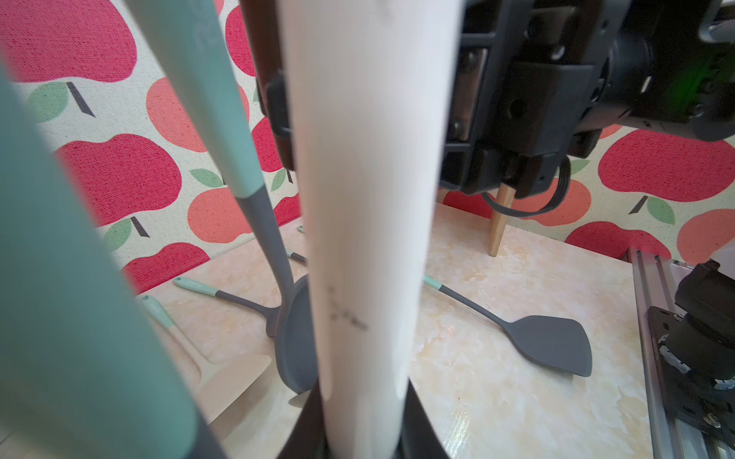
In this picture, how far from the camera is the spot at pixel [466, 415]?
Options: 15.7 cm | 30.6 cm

30.6 cm

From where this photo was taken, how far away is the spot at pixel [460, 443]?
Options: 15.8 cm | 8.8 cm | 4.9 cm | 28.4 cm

28.4 cm

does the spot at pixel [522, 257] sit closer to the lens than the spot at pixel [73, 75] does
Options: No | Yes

No

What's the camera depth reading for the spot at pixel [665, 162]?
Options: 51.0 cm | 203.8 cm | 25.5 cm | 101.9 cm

51.0 cm

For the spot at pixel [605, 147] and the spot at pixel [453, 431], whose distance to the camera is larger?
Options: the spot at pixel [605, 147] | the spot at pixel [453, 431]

the spot at pixel [605, 147]

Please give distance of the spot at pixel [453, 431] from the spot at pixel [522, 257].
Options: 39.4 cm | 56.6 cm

39.4 cm

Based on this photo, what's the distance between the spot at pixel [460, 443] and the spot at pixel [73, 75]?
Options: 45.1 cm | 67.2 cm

67.2 cm

